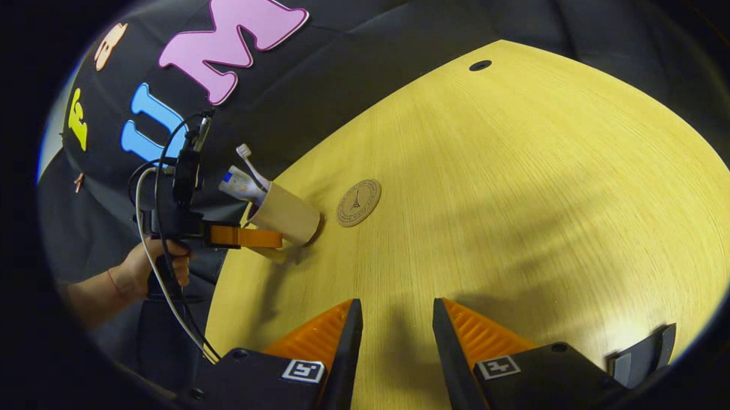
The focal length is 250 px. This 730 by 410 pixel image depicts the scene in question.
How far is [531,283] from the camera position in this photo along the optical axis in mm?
139

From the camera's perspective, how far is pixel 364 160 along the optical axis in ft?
1.423

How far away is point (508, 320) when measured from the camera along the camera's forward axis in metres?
0.134

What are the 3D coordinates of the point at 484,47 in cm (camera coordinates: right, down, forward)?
(28.8, -44.5, 41.7)

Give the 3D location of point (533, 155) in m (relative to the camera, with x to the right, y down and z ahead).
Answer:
(0.171, -0.057, 0.197)

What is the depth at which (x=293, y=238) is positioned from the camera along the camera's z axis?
37.6 centimetres

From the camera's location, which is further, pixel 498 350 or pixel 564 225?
pixel 564 225

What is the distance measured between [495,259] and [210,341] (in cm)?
80.6

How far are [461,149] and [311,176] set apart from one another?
38.3 cm

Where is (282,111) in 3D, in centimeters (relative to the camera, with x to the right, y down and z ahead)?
(-22.8, -28.4, 58.0)

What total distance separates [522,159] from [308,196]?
414mm

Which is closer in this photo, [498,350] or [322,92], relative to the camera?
[498,350]

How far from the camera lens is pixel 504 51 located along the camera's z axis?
13.64 inches

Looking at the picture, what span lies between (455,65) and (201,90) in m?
0.655

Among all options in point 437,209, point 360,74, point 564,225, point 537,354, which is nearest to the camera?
point 537,354

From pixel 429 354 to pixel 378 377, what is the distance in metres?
0.061

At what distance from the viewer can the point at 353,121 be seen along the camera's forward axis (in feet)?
2.035

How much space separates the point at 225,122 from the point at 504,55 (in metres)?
0.729

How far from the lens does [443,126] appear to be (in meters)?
0.336

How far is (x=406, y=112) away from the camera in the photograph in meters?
0.448

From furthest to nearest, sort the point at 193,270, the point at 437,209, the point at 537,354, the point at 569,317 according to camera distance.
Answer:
the point at 193,270 > the point at 437,209 > the point at 569,317 > the point at 537,354

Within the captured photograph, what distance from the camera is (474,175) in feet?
0.789

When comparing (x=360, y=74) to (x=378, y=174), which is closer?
(x=378, y=174)
